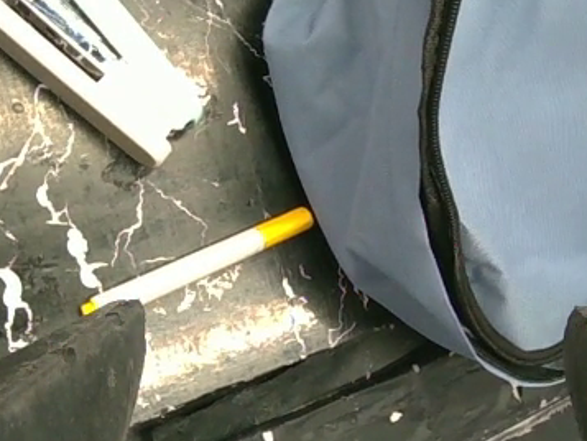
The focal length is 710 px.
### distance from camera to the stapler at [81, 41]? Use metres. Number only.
0.321

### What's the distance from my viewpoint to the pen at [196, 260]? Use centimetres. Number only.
35.7

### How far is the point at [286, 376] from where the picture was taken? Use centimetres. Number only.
37.8

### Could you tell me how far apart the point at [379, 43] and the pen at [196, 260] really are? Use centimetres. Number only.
13.7

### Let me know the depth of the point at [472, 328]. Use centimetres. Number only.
32.7

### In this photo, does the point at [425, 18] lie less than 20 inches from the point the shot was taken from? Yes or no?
Yes

